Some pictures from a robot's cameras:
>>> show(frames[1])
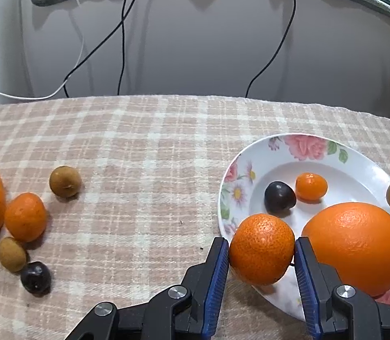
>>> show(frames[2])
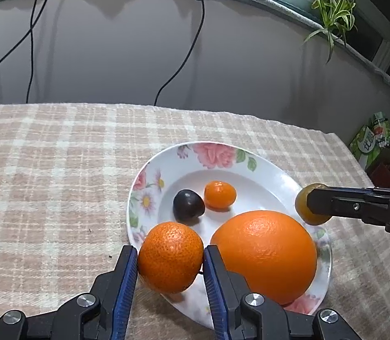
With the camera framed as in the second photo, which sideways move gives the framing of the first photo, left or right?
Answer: left
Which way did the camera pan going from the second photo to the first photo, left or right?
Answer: left
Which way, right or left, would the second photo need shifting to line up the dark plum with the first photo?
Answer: right
